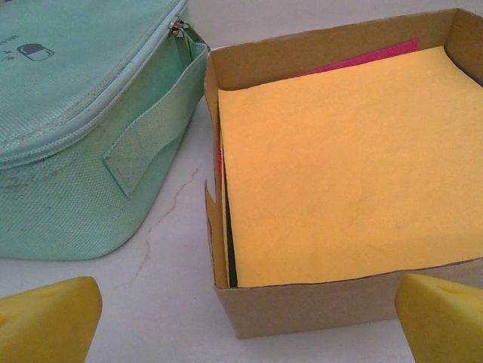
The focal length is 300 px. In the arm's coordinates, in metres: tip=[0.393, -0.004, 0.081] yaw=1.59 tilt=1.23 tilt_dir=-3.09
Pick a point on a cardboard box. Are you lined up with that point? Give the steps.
Cardboard box: pixel (282, 309)
Going straight down, the gripper lands at: (262, 353)
Gap right in the image ≈ 0.011 m
Gap up in the image ≈ 0.006 m
Image right, in the arm's axes = (cos(yaw), sin(yaw)) = (cos(1.59), sin(1.59)) = (-0.019, 1.000)
Image up, in the arm's axes = (-sin(yaw), cos(yaw)) = (-1.000, -0.019)
Move = gap right × image right + gap up × image up = 0.011 × (-0.019, 1.000) + 0.006 × (-1.000, -0.019) = (-0.006, 0.011) m
Target = tip + move = (0.393, -0.004) + (-0.006, 0.011) = (0.387, 0.007) m
Distance to move = √((-0.006)² + 0.011²) = 0.013 m
Lined up (within 0.02 m)? 0.013 < 0.02, so yes
